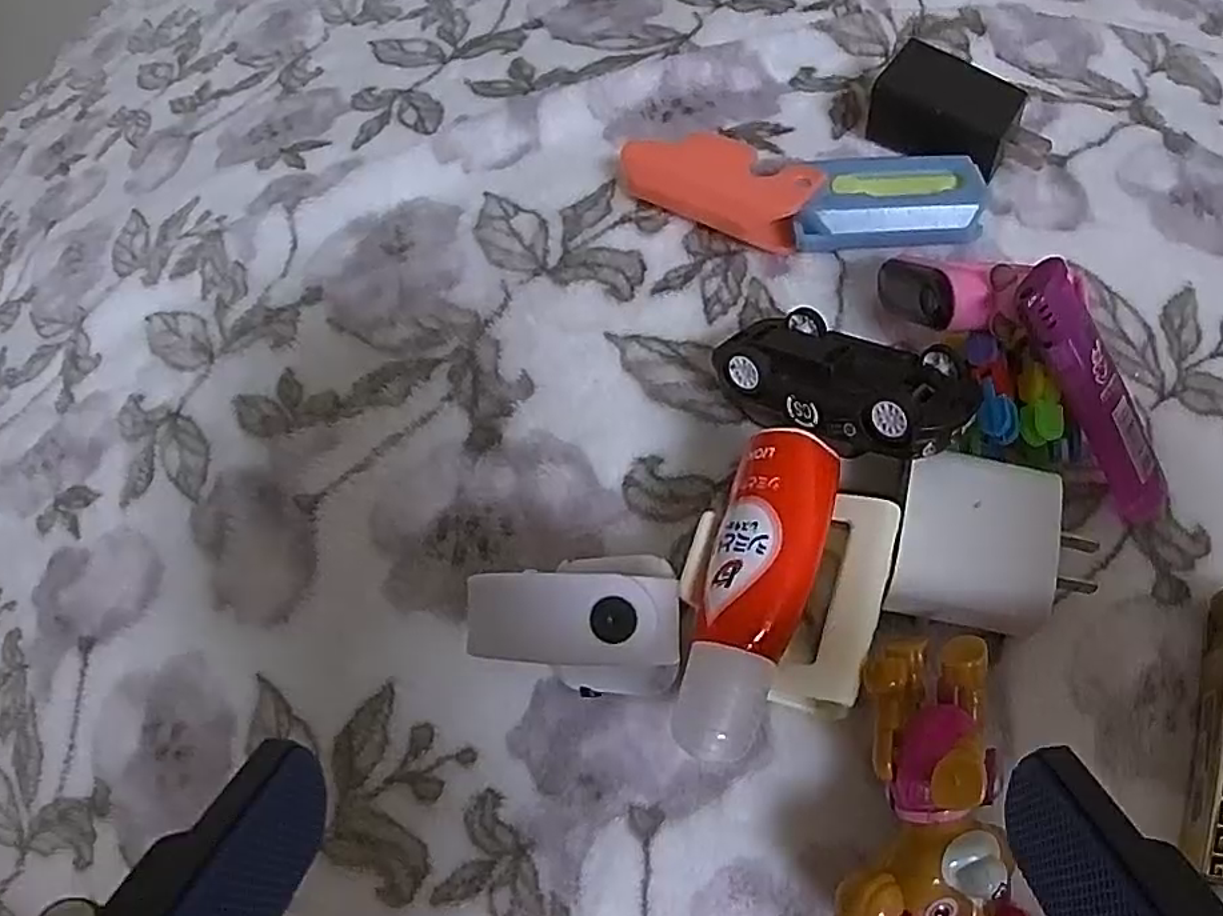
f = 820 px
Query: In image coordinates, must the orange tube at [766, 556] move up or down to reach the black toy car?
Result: Up.
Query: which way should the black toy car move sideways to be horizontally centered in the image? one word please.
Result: Left.
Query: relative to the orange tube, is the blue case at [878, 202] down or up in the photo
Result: Up.
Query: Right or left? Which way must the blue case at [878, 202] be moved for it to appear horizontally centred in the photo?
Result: Left.
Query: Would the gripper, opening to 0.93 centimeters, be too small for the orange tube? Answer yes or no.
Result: Yes.
